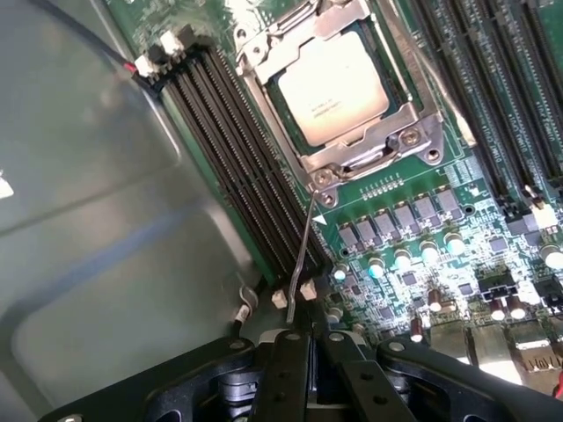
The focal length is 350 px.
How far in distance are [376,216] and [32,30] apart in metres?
0.18

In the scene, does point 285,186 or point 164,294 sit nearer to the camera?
point 164,294

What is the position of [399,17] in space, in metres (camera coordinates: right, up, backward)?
(0.050, 0.084, -0.145)

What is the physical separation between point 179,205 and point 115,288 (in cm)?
6.0

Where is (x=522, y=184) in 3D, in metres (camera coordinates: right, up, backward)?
(0.105, 0.013, -0.149)

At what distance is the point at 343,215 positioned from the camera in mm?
188

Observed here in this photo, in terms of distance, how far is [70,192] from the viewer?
139mm

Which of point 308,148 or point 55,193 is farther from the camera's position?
point 308,148

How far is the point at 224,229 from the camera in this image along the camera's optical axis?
21.4 cm

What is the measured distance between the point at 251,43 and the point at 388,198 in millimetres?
103

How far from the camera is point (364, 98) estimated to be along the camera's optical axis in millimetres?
156

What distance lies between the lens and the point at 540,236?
158 mm

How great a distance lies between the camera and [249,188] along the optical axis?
198 mm

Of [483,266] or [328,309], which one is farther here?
[328,309]

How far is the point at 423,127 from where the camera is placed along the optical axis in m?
0.16

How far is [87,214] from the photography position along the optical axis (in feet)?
0.47

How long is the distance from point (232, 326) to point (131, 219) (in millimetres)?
81

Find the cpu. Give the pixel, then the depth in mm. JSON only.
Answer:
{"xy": [333, 86], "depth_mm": 158}

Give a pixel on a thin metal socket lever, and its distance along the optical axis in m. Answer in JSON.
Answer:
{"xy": [302, 255], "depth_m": 0.197}
